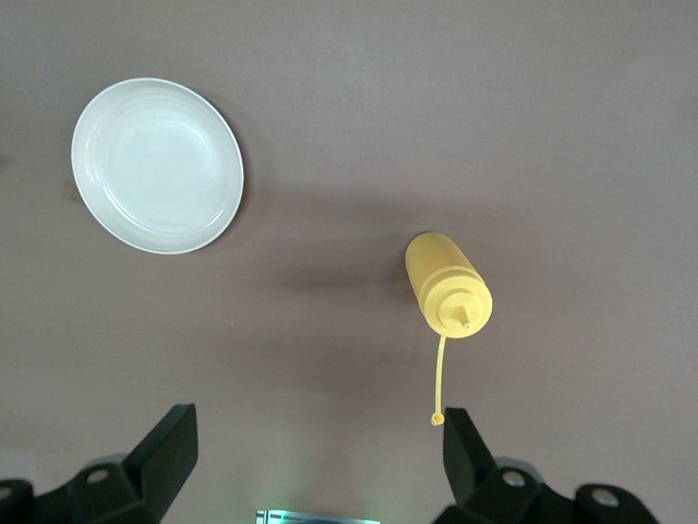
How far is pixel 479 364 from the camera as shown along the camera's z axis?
58.0cm

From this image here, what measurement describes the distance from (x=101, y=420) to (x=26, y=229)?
0.291 m

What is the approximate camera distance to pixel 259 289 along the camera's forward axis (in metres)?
0.551

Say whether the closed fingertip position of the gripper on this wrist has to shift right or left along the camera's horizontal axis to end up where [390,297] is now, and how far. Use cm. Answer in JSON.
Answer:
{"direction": "right", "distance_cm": 6.2}

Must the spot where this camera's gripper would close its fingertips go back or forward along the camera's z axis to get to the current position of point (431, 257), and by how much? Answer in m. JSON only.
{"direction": "forward", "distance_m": 0.292}

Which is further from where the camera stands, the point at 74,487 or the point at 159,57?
the point at 159,57

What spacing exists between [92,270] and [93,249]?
2.9cm

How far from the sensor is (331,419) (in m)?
0.611

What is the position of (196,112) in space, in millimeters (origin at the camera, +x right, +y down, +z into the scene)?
(-175, -171, 476)

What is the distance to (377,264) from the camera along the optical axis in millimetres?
538

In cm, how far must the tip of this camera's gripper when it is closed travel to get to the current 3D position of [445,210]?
39.4

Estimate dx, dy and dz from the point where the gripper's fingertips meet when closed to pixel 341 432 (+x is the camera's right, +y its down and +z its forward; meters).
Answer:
(-0.004, 0.188, 0.454)

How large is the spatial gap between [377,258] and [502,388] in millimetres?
261

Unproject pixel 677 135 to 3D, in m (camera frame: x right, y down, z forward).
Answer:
(0.379, -0.149, 0.486)

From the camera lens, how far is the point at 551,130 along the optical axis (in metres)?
0.486

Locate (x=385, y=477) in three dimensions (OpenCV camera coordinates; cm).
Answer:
(5.2, 32.7, 64.2)

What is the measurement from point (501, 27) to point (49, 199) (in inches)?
22.41

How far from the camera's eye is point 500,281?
54.3 cm

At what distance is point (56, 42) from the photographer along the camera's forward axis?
0.466 m

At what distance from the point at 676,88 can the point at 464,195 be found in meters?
0.260

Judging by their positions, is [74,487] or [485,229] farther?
[485,229]

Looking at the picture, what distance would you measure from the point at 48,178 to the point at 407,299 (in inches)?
18.51

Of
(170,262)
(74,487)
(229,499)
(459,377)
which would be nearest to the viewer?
(74,487)

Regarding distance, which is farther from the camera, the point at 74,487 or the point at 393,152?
the point at 393,152

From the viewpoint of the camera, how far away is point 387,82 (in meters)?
0.473

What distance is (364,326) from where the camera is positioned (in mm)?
565

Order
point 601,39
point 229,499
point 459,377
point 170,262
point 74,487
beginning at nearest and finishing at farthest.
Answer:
point 74,487 < point 601,39 < point 170,262 < point 459,377 < point 229,499
